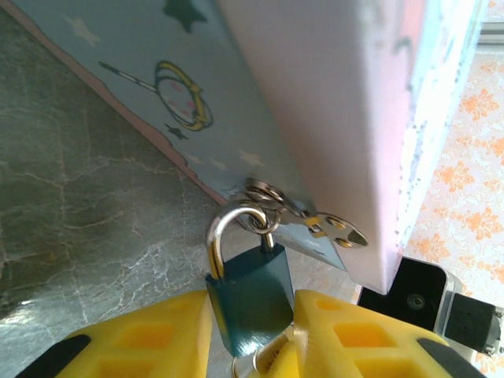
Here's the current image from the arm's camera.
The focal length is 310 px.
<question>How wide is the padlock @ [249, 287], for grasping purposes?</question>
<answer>2.5 cm.</answer>
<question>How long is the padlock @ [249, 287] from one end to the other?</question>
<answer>4.4 cm.</answer>
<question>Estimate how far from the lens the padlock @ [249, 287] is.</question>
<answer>8.6 cm.</answer>
